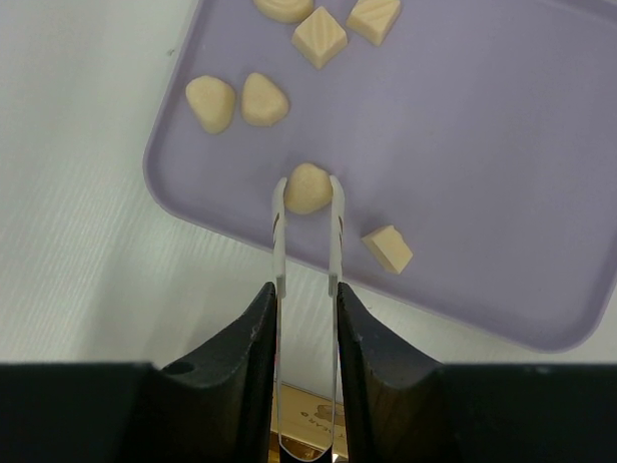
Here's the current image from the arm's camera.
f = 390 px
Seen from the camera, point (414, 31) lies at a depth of 25.2 cm.
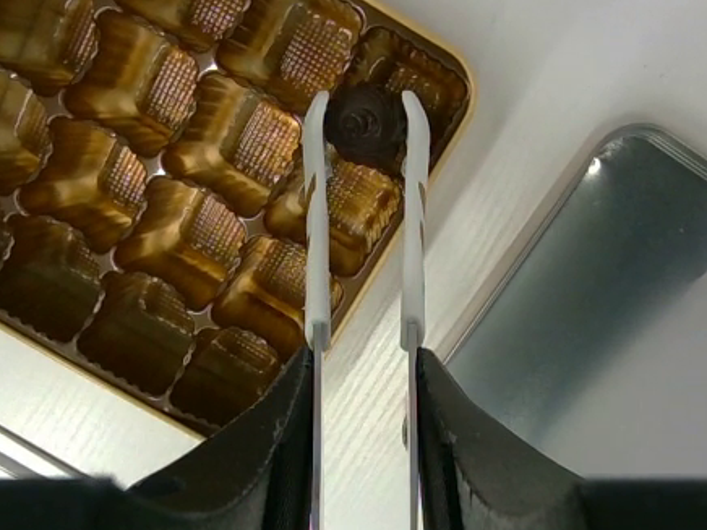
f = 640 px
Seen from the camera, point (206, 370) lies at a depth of 25.5 cm.
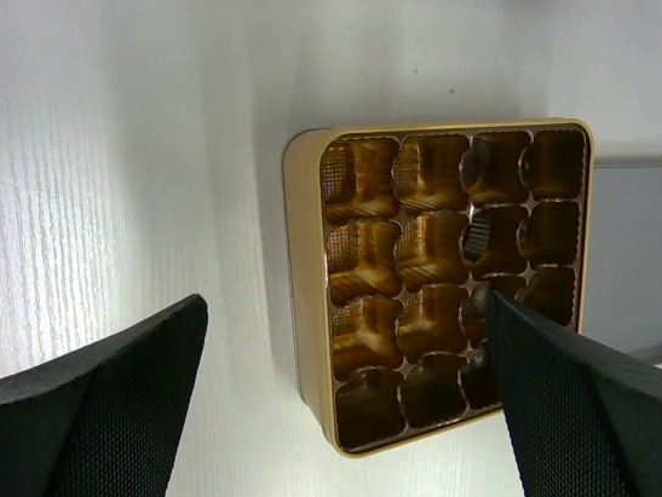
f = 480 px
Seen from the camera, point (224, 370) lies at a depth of 28.6 cm.
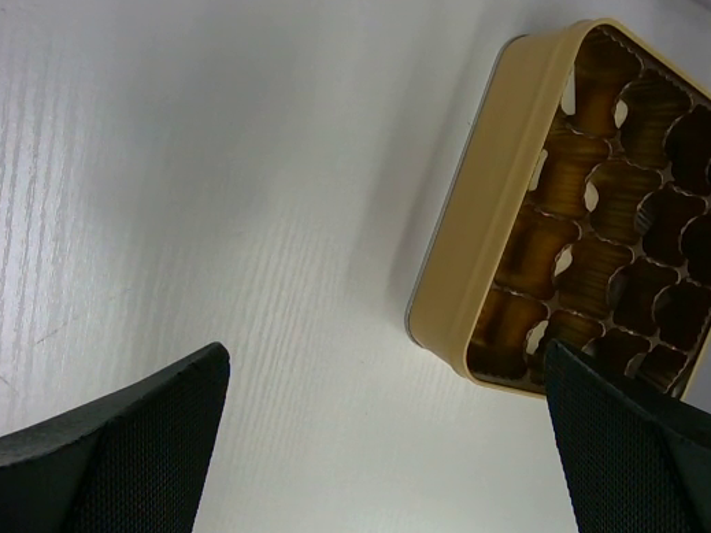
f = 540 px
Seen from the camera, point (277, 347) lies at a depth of 27.3 cm.
